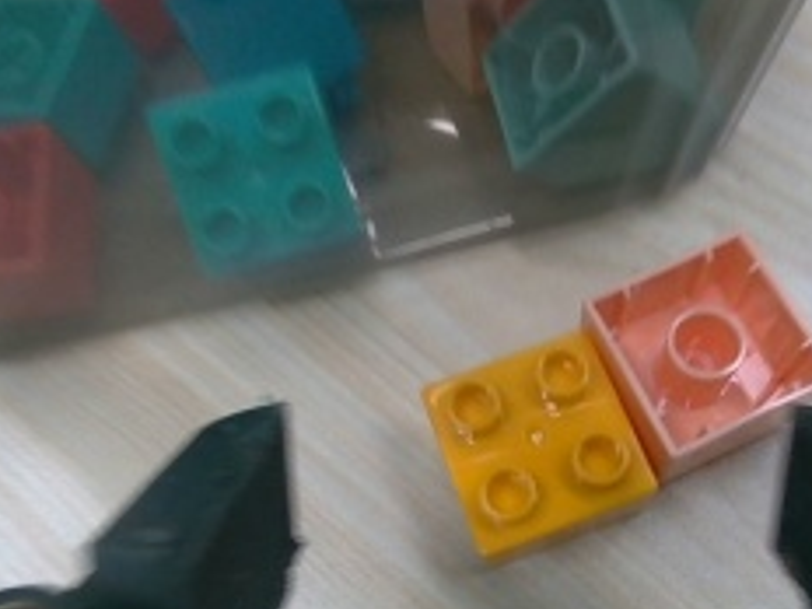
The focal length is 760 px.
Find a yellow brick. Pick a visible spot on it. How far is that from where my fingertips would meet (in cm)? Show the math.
Where the fingertips would meet: at (531, 446), depth ≈ 11.2 cm
Yellow brick: at (540, 442), depth ≈ 12.9 cm
Forward = object depth - fingertip depth = 12.9 - 11.2 = 1.7 cm
Right of the fingertips ≈ 0.3 cm
Down from the fingertips ≈ 0.0 cm
Total distance = √(forward² + right² + down²) = √(1.7² + 0.3² + 0.0²) = 1.7 cm
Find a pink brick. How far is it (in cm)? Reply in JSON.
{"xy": [712, 348], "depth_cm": 13.2}
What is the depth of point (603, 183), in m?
0.154
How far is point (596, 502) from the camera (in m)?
0.125
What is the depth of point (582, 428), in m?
0.129
